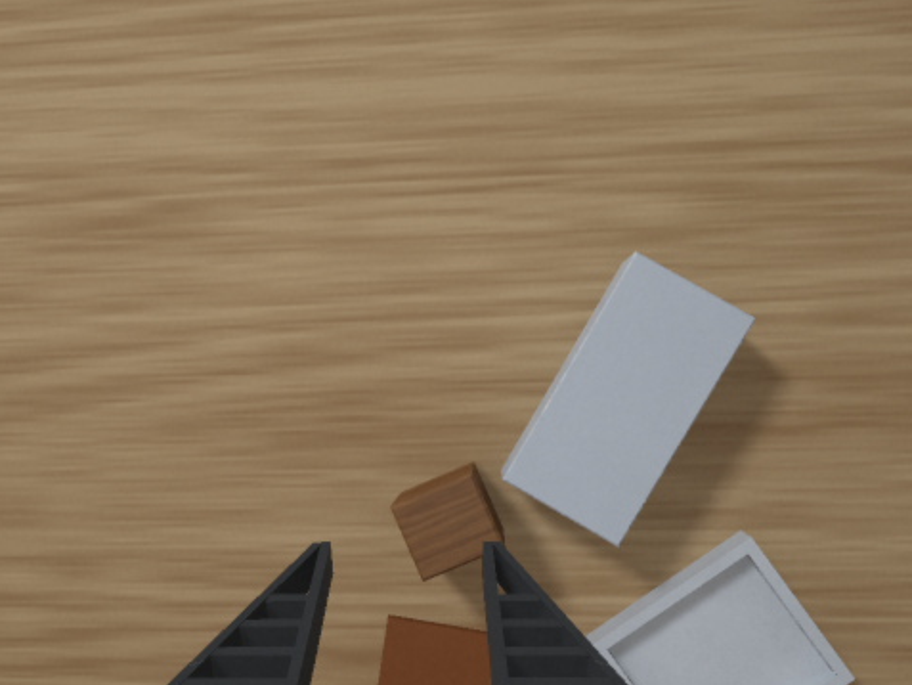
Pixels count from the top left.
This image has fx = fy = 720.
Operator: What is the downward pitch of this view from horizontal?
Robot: 86 deg
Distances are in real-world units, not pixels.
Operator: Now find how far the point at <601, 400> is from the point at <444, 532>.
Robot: 8 centimetres
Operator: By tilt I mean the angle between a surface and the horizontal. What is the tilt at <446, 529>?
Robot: 0 deg
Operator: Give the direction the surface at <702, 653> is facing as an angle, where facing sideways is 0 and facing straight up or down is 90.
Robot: 90 deg
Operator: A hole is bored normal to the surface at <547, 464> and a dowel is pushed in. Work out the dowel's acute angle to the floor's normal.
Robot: 0 deg
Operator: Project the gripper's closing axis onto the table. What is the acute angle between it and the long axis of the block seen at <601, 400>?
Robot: 60 deg
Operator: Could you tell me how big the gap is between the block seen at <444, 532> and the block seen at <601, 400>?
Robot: 1 centimetre
